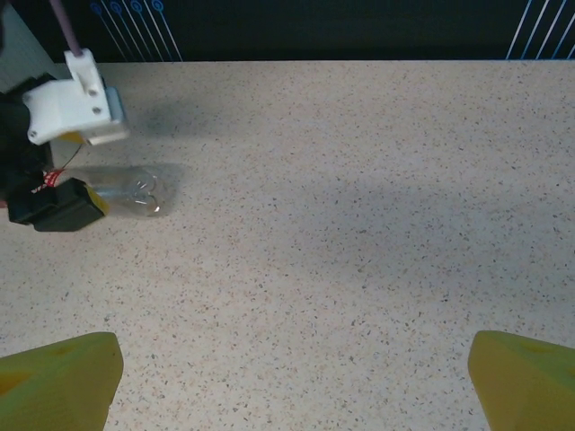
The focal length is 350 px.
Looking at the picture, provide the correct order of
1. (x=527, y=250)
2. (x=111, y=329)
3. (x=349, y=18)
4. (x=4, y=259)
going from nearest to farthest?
(x=527, y=250), (x=111, y=329), (x=4, y=259), (x=349, y=18)

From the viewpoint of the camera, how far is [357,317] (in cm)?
32.7

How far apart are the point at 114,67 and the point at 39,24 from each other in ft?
0.451

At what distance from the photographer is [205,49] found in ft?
1.871

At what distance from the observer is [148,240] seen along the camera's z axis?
0.408 m

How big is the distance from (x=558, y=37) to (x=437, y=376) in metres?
0.453

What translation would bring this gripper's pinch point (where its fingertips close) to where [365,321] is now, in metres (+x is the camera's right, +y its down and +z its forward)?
(0.069, 0.060, 0.230)

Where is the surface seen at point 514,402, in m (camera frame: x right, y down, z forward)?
(0.050, 0.041, 0.077)

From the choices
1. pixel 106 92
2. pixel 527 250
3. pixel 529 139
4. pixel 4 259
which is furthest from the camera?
pixel 4 259

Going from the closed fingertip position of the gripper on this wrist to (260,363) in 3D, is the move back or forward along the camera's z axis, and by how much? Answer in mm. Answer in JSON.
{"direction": "forward", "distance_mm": 226}

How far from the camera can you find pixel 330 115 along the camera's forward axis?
464mm

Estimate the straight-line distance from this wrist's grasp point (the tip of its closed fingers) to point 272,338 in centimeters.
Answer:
24.9

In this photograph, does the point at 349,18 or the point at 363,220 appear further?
the point at 349,18

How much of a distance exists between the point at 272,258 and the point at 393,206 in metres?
0.141

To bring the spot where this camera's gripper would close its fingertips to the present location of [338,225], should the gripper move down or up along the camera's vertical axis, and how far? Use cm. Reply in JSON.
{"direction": "up", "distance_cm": 2.7}

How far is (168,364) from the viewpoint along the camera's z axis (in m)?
0.332

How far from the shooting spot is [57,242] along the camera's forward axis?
16.82 inches

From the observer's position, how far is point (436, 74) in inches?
18.61

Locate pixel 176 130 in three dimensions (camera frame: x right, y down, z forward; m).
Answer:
(-0.159, -0.126, 0.498)

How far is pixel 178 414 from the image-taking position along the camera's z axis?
308 mm

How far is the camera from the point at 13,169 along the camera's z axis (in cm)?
29.0

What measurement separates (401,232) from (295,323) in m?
0.143

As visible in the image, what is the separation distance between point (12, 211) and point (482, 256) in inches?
16.94

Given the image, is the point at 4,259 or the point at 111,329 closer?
the point at 111,329

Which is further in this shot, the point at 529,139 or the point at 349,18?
the point at 349,18

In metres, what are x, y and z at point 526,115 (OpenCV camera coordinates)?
(0.283, -0.123, 0.413)

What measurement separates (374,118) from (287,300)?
259 millimetres
